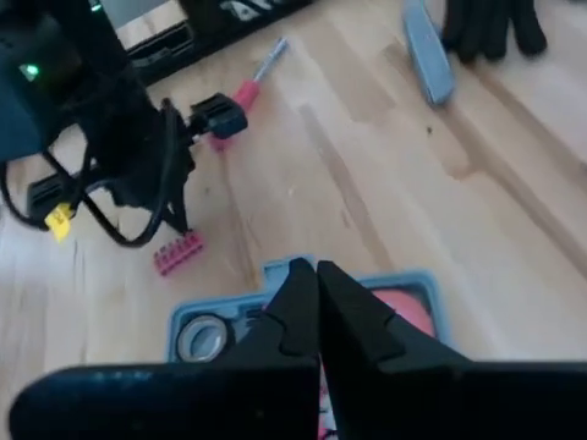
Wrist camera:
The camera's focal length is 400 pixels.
In this photo, of the surface at <311, 137> and the surface at <367, 240>, the more distant one is the surface at <311, 137>.
From the lens, the surface at <217, 344> is about 29.4 cm away.
The surface at <70, 98> has a depth from the camera of 23.9 cm.
In camera coordinates, the surface at <360, 21> has a depth of 46.3 cm.
The surface at <151, 182> has a depth from the camera of 28.1 cm.
The depth of the surface at <541, 301> is 26.7 cm.
